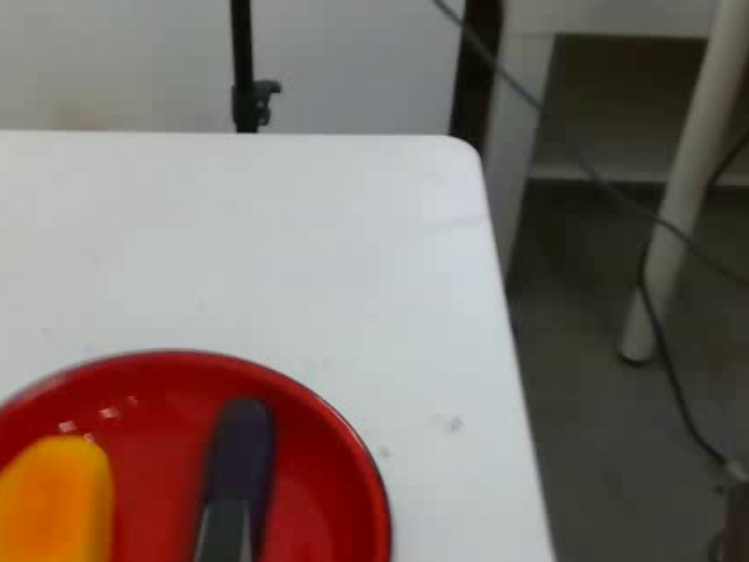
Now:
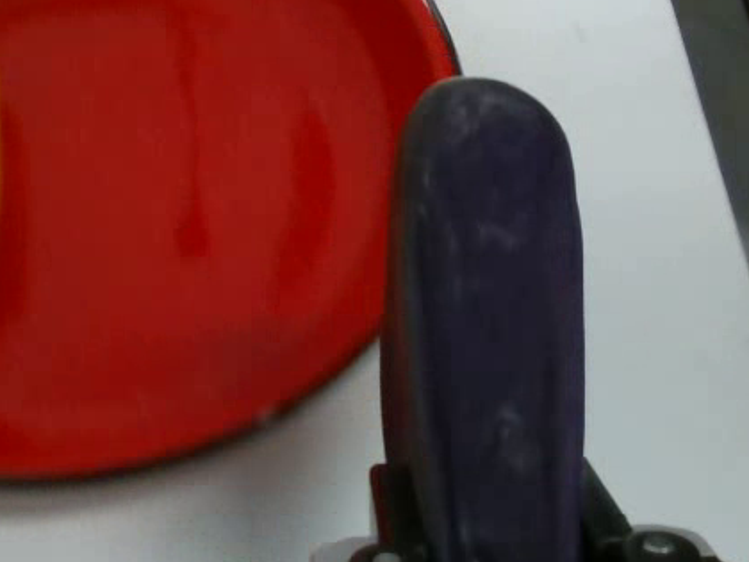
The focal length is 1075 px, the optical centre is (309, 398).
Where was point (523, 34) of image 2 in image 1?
[437, 492]
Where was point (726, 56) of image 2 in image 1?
[671, 451]
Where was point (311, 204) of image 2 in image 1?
out of view
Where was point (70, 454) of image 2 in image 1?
out of view
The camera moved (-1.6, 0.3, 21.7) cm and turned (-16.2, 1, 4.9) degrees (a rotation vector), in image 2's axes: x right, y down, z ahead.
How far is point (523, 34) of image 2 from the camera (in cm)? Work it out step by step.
Same point in image 1: (437, 492)
Lens distortion: small
With the camera's turn undone = (437, 492) rotated by (16.2, -1, -4.9) degrees = (414, 175)
Parallax in y = 175 − 34 = 141 px
Pixels from centre = 175 − 398 = -223 px
Depth = (focal length × move down − pixels from centre × move ahead) ÷ parallax = (1075 × 0.3 − (-223) × 21.7) ÷ 141 = (322.5 − (-4839.1)) ÷ 141 = 5161.6 ÷ 141 = 36.6 cm
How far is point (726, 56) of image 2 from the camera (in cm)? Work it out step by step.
Same point in image 1: (671, 451)
Lens distortion: small
With the camera's turn undone = (671, 451) rotated by (16.2, -1, -4.9) degrees = (651, 112)
Parallax in x = 651 − 726 = -75 px
Pixels from centre = 651 − 309 = 342 px
Depth = (focal length × move right − pixels from centre × move ahead) ÷ parallax = (1075 × (-1.6) − 342 × 21.7) ÷ (-75) = (-1720 − 7421.4) ÷ (-75) = -9141.4 ÷ (-75) = 121.9 cm
